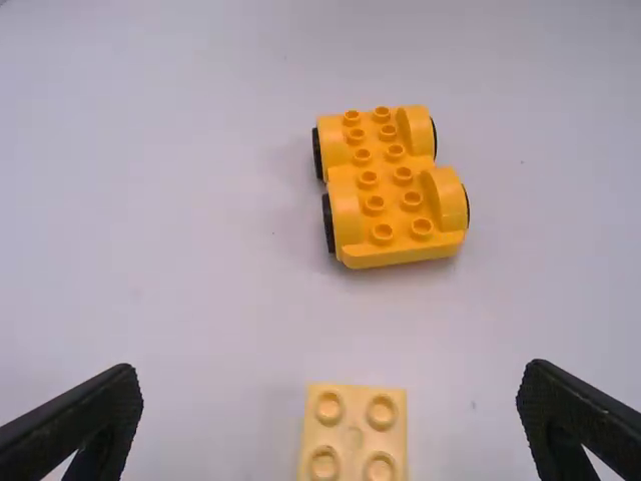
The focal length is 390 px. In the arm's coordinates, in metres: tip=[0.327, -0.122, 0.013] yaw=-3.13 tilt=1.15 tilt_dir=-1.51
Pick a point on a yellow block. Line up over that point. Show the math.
Yellow block: at (355, 435)
Where the gripper would land: (343, 423)
Offset right in the image ≈ 0.003 m
Offset up in the image ≈ -0.003 m
Image right, in the arm's axes = (cos(yaw), sin(yaw)) = (cos(-3.13), sin(-3.13)) = (-1.000, -0.012)
Image up, in the arm's axes = (-sin(yaw), cos(yaw)) = (0.012, -1.000)
Move = offset right × image right + offset up × image up = 0.003 × (-1.000, -0.012) + (-0.003) × (0.012, -1.000) = (-0.003, 0.003) m
Target = tip + move = (0.327, -0.122) + (-0.003, 0.003) = (0.324, -0.119) m
Distance to move = √((-0.003)² + 0.003²) = 0.004 m
Lined up to begin with (within 0.02 m)? 0.004 < 0.02, so yes
